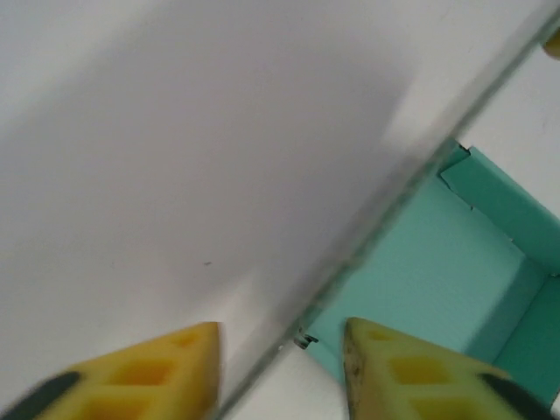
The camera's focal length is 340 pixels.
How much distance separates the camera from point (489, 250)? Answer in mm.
About 229 millimeters.

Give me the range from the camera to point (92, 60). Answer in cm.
I'd estimate 20.9 centimeters.

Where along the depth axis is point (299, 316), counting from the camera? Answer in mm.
Approximately 200 millimeters.

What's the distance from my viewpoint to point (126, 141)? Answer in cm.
Around 20.3 centimeters.

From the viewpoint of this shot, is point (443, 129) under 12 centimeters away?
Nope.

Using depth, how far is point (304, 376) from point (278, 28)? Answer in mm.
They're about 225 millimeters apart.

